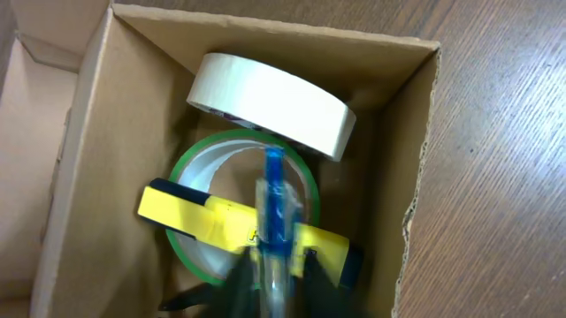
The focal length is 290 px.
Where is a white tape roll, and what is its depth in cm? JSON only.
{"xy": [244, 91], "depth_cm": 12.5}
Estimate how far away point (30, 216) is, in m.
0.225
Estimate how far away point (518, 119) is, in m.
0.189
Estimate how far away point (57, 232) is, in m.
0.130
